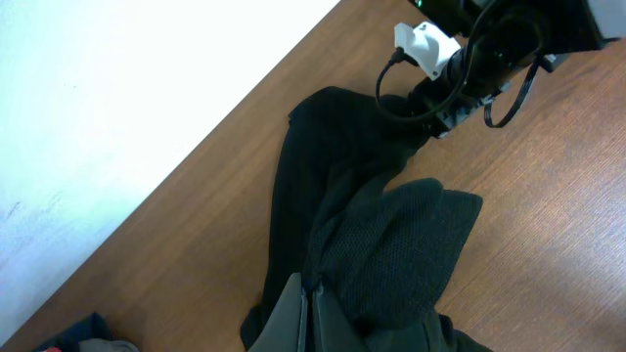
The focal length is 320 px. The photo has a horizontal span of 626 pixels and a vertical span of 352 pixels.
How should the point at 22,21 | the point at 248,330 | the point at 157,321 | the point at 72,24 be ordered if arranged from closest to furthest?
the point at 22,21 → the point at 72,24 → the point at 248,330 → the point at 157,321

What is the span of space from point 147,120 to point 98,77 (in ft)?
0.326

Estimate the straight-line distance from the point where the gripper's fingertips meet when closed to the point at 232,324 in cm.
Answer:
43.6

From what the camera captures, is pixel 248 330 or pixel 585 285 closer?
pixel 585 285

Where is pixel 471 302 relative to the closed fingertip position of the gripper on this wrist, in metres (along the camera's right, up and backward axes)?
(0.194, -0.119, -0.289)

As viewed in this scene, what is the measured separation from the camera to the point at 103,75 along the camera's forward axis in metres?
0.428

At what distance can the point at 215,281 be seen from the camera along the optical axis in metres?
0.503

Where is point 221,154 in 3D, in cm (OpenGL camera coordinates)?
(-16.9, 4.0, -58.5)

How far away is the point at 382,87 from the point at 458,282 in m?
0.314

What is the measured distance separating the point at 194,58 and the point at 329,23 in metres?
0.267

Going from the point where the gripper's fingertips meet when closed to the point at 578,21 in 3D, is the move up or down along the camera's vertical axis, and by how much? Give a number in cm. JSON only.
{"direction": "up", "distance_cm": 13.1}

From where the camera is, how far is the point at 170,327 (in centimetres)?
50.2

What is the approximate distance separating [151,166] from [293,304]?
22.85 inches

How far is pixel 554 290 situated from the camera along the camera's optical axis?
36.2 cm

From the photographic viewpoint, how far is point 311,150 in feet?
1.667

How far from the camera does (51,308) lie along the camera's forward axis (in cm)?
59.4

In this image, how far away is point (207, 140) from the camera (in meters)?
0.607

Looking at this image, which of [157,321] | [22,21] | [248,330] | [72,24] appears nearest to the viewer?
[22,21]

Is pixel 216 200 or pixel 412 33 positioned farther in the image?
pixel 216 200

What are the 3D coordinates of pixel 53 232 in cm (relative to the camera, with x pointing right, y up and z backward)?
(-43.5, -9.2, -52.5)

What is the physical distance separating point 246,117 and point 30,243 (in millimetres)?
410

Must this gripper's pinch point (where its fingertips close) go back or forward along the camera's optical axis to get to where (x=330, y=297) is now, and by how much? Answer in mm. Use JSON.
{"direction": "back", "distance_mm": 20}

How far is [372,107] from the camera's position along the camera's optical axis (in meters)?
0.495

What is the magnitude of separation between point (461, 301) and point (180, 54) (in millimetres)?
521

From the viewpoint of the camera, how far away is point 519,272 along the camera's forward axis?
0.378m

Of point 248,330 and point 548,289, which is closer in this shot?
point 548,289

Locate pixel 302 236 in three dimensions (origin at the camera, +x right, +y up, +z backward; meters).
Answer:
(-0.016, -0.087, -0.468)
